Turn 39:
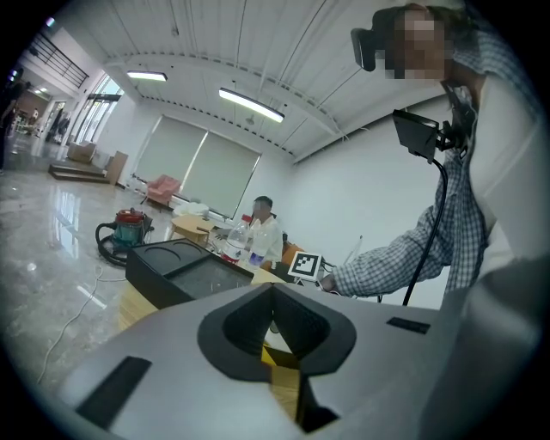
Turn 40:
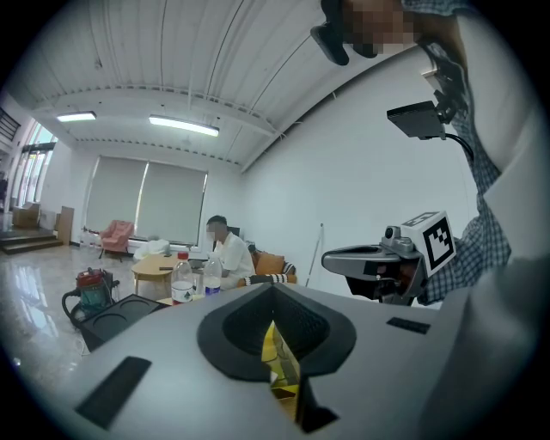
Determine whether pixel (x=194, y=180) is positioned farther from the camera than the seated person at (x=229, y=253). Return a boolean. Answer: True
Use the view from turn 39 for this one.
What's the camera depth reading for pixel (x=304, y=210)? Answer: 2.45 meters
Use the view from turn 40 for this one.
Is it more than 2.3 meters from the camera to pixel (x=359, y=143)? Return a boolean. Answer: False
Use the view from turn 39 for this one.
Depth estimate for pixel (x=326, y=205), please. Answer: 1.89 meters
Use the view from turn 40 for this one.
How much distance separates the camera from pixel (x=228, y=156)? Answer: 3.35 meters
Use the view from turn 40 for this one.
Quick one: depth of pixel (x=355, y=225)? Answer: 1.02 meters
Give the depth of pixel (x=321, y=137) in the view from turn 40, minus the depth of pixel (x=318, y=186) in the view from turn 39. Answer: -0.89 meters
